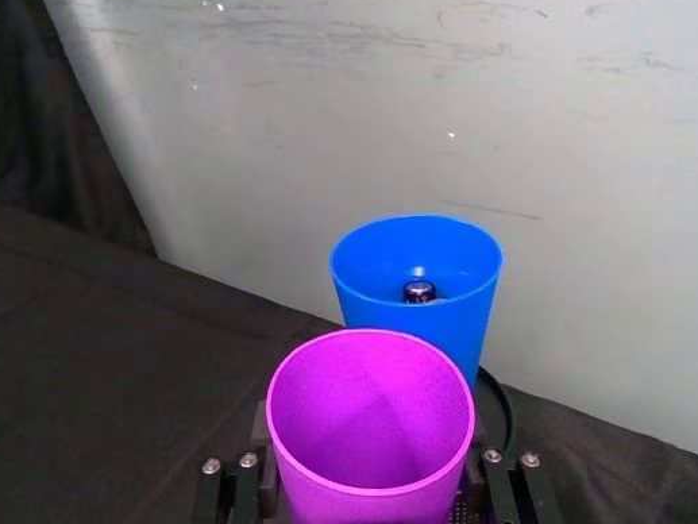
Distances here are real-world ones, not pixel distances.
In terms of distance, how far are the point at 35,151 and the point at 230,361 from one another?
604mm

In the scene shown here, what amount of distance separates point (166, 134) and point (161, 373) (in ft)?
1.944

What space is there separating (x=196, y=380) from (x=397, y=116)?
1.314ft

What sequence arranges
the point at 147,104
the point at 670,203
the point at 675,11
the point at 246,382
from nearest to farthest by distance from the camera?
the point at 246,382
the point at 675,11
the point at 670,203
the point at 147,104

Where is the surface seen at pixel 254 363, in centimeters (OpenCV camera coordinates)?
(-7.2, 7.7, 40.4)

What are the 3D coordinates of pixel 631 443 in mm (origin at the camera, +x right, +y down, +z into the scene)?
(170, 109, 329)

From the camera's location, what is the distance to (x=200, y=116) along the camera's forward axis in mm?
821

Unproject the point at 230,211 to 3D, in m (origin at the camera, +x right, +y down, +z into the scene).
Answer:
(-0.207, -0.088, 0.917)

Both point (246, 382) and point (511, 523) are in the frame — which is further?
point (246, 382)

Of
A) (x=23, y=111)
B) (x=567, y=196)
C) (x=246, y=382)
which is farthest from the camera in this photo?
(x=23, y=111)

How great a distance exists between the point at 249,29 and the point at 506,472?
673 millimetres

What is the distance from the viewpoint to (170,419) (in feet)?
1.209

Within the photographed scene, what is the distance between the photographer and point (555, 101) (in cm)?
53.9

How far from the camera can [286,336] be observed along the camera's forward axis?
42.4 cm

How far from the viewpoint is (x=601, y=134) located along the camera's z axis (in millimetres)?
535

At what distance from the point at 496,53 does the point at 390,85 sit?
130 mm

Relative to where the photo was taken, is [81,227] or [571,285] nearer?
[571,285]

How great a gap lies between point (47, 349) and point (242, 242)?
529 mm

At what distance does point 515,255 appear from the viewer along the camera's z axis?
2.199 feet

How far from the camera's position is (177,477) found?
33.1 centimetres

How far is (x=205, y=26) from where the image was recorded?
71.4cm

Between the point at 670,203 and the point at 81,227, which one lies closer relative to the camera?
the point at 670,203

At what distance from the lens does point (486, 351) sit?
0.796 m
